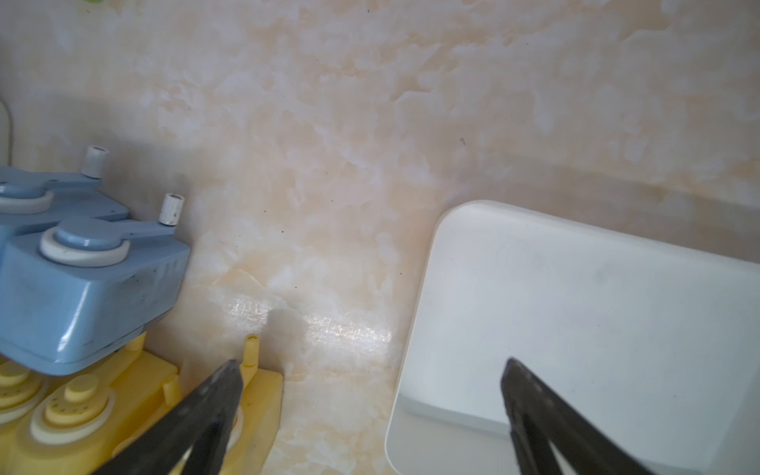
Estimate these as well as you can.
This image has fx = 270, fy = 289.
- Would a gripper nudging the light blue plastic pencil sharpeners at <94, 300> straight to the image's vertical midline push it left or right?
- Right.
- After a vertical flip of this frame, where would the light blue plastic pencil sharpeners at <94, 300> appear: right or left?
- Left.
